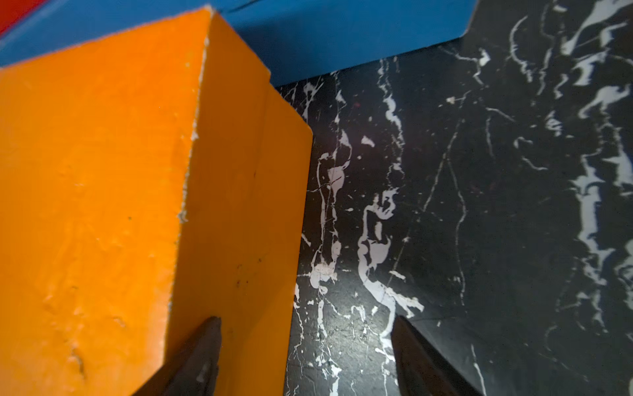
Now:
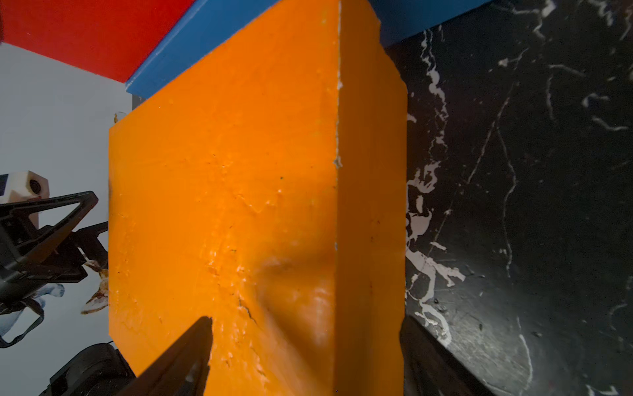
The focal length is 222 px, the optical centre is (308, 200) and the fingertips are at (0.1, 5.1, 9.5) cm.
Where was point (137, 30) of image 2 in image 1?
out of view
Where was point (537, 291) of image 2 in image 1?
[488, 319]
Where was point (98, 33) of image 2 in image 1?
out of view
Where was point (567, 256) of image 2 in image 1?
[510, 283]
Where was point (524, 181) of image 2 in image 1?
[472, 211]
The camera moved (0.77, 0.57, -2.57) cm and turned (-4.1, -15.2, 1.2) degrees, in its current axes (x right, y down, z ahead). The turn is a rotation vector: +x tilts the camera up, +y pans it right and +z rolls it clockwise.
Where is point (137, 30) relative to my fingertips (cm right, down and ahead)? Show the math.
In image 1: out of view, so can't triangulate
Depth ≈ 17.2 cm
Right of the camera ≈ -13.3 cm
Down from the camera ≈ -12.3 cm
From the fingertips = (right, down, depth) − fingertips = (-13.3, -12.3, 17.2) − (0.1, 5.1, 9.5) = (-13.4, -17.4, 7.7) cm
Between the fingers? no
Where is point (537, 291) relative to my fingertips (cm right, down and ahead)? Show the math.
In image 1: (488, 319)
Lens distortion: small
Without the rotation = (488, 319) rotated by (4.1, 15.2, -1.2) degrees = (607, 328)
Disparity in x = 607 − 537 = 70 px
Pixels from centre = 607 − 308 = 299 px
Depth = (focal length × move right − pixels from centre × move ahead) ÷ disparity = (222 × 0.77 − 299 × (-2.57)) ÷ 70 = (170.94 − (-768.43)) ÷ 70 = 939.37 ÷ 70 = 13.4 cm
Right of the camera ≈ 14.0 cm
Down from the camera ≈ 5.2 cm
From the fingertips = (right, down, depth) − fingertips = (14.0, 5.2, 13.4) − (0.1, 5.1, 9.5) = (13.9, 0.1, 3.9) cm
Between the fingers? no
